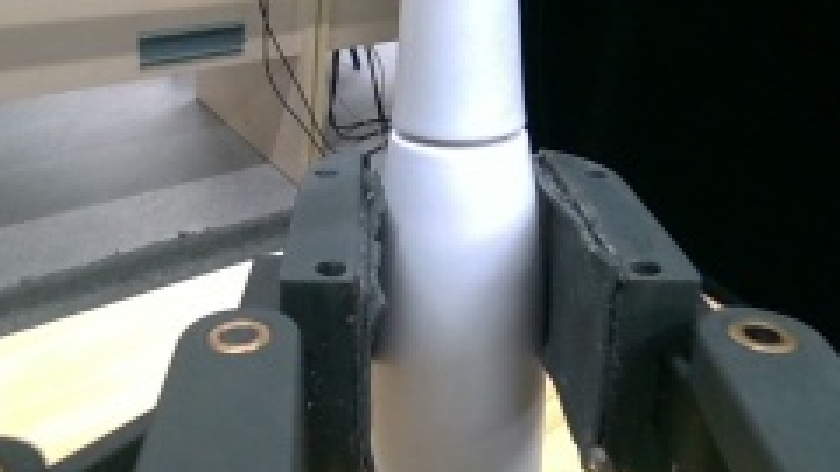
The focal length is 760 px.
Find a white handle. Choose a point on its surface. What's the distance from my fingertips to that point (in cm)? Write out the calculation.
Where the fingertips would meet: pixel (439, 225), depth ≈ 11.4 cm
White handle: pixel (456, 281), depth ≈ 9.1 cm
Ahead = object depth - fingertip depth = 9.1 - 11.4 = -2.3 cm
Right of the fingertips ≈ 0.0 cm
Down from the fingertips ≈ 0.5 cm
Distance = √(ahead² + right² + down²) = √((-2.3)² + 0.0² + 0.5²) = 2.4 cm
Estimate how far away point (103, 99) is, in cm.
195.1
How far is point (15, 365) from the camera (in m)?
0.382
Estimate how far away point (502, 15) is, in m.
0.090
